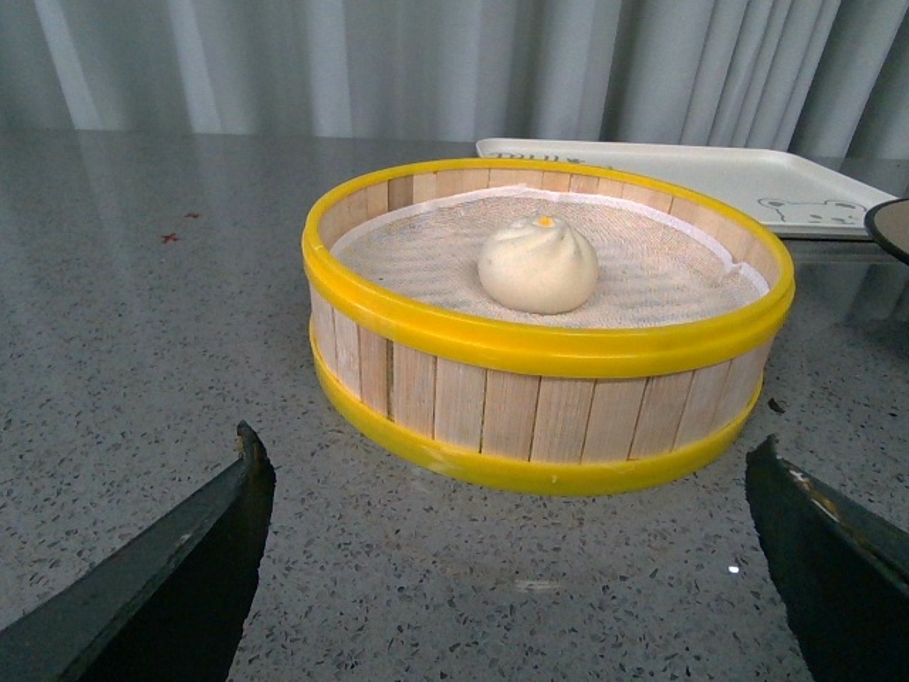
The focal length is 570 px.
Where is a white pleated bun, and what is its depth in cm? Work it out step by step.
Pixel: (539, 264)
Opposite edges: (477, 264), (598, 264)
Size in the image = 598 - 477 = 121 px
True size: about 5.6 cm
Depth = focal length * true size / size in the image = 570 * 5.6 / 121 = 26.4 cm
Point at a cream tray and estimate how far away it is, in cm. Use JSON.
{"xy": [710, 171], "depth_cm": 64.9}
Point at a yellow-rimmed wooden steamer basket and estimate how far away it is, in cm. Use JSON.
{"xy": [540, 412], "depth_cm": 18.6}
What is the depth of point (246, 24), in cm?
64.2
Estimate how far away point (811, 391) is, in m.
0.269
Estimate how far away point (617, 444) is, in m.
0.194
